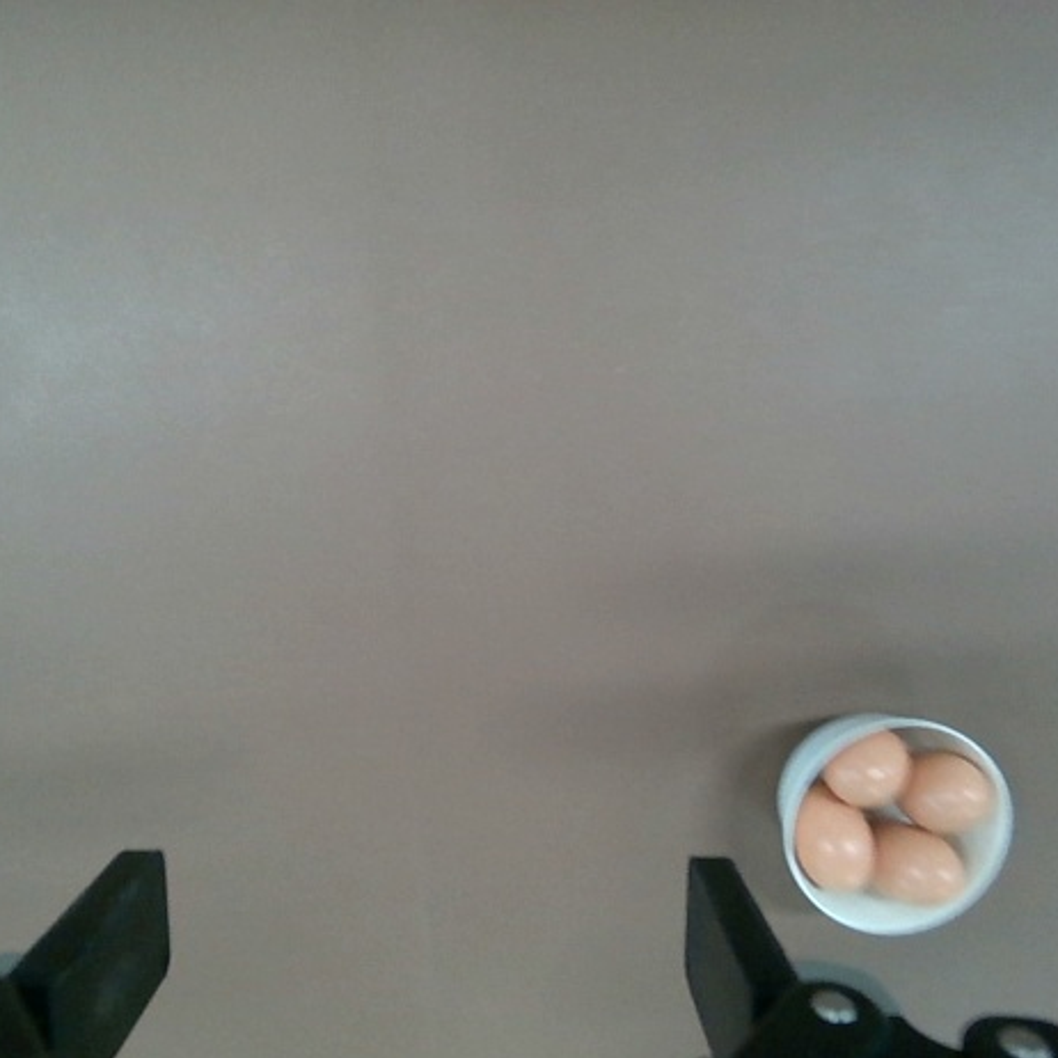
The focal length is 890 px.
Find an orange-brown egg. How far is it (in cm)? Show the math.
Location: (832, 834)
Opposite edges: (834, 798), (834, 889)
Apparent size = 889 − 798 = 91 px
Real size ≈ 4.7 cm
Depth = focal length × real size ÷ apparent size = 890 × 4.7 ÷ 91 = 46.0 cm
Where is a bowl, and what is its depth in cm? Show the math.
Location: (983, 846)
Opposite edges: (782, 825), (1011, 825)
Apparent size = 1011 − 782 = 229 px
Real size ≈ 12.2 cm
Depth = focal length × real size ÷ apparent size = 890 × 12.2 ÷ 229 = 47.4 cm
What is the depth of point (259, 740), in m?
0.489
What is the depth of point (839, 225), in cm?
45.6
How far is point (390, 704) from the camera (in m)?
0.488
